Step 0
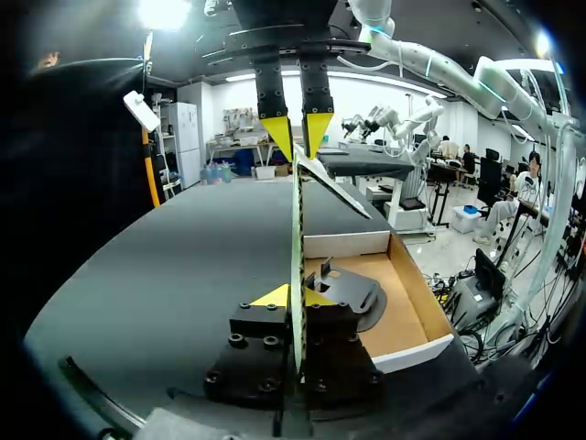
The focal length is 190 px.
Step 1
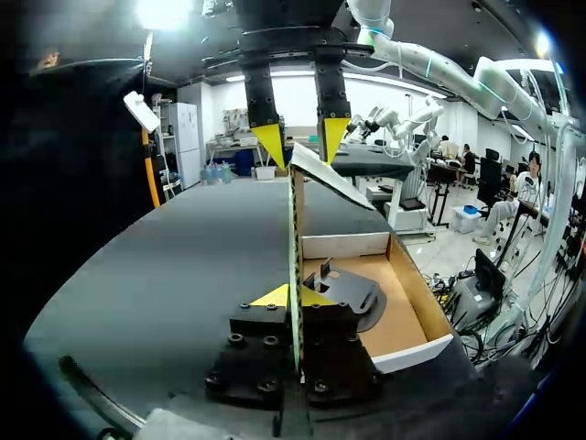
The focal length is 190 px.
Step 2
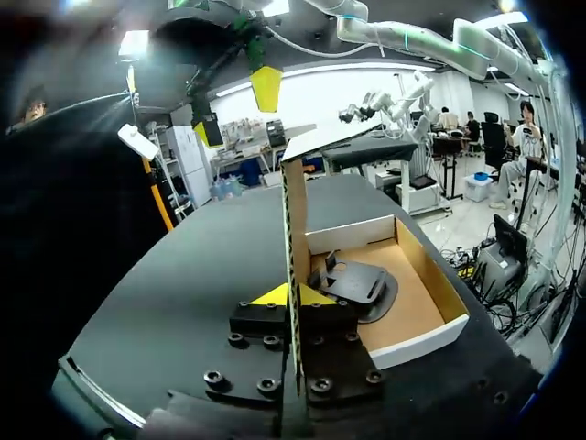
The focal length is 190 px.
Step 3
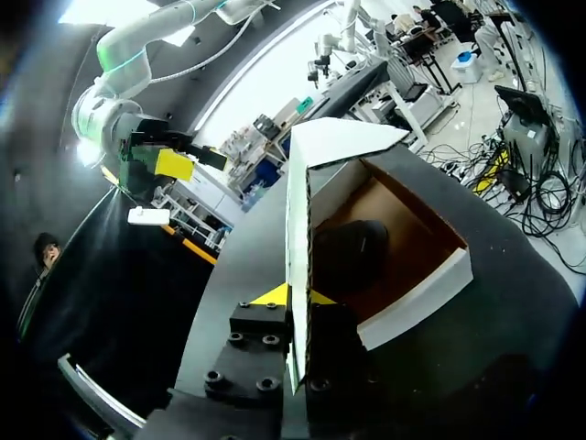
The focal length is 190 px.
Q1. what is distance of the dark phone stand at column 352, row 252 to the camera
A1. Close to 0.167 m.

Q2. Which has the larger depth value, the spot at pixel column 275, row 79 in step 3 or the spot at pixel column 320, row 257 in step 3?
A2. Farther: the spot at pixel column 275, row 79 in step 3

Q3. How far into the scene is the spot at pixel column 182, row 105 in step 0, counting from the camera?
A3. Estimated at 3.175 m.

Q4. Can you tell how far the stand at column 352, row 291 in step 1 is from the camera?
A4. 0.199 m or so.

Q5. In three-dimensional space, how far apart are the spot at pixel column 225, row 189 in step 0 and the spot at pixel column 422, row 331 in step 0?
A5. Around 0.707 m.

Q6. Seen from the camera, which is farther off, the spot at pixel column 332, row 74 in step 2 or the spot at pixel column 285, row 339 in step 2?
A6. I think the spot at pixel column 332, row 74 in step 2.

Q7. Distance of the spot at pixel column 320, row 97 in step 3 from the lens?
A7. The camera is 4.025 m from the spot at pixel column 320, row 97 in step 3.

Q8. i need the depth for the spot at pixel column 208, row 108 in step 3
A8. It's roughly 3.951 m from the lens.

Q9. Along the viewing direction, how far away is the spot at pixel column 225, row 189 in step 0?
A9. That's 0.689 m.

